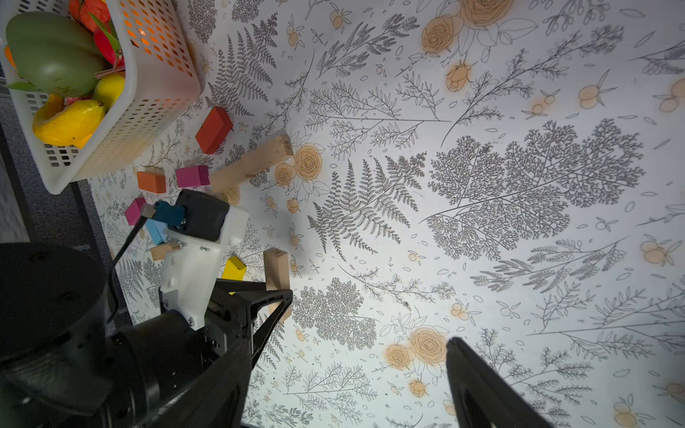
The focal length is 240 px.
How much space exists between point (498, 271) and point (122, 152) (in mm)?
557

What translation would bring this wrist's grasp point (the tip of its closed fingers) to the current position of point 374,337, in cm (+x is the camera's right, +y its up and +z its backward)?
(3.4, -8.7, -19.5)

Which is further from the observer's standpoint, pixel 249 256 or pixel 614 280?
pixel 249 256

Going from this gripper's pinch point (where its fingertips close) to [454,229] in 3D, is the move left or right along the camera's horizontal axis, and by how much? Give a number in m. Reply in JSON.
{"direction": "right", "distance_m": 0.105}

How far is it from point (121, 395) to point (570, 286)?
0.329 metres

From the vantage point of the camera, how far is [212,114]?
13.02 inches

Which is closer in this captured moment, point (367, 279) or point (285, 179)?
point (367, 279)

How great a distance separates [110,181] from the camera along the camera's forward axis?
52.4cm

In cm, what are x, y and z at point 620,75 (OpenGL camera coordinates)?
(19.4, 9.3, -16.9)

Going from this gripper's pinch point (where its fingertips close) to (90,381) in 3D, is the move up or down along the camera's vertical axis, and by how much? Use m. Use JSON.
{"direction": "down", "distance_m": 0.034}

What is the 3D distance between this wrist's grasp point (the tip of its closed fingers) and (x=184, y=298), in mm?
148

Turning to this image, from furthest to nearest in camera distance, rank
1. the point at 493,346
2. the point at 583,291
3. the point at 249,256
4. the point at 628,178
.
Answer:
the point at 249,256, the point at 493,346, the point at 583,291, the point at 628,178

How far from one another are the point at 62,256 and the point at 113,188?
0.568 m

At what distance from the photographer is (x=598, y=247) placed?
0.188 meters

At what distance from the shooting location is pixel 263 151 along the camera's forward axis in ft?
0.988

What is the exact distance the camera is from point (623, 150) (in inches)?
6.86

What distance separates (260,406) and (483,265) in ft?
1.400

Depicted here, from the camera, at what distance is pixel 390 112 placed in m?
0.241

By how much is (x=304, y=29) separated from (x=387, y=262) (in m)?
0.260

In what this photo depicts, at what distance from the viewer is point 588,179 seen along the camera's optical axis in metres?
0.185

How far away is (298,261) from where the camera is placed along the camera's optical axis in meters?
0.323

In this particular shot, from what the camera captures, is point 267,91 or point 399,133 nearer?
point 399,133

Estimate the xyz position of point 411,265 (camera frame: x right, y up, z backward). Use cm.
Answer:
(7.0, -5.0, -25.6)

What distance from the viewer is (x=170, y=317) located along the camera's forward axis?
174 millimetres

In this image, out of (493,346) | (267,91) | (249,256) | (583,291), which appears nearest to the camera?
(583,291)

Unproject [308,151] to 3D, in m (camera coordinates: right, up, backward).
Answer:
(-0.045, 0.073, -0.289)

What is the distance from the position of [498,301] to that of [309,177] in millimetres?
233
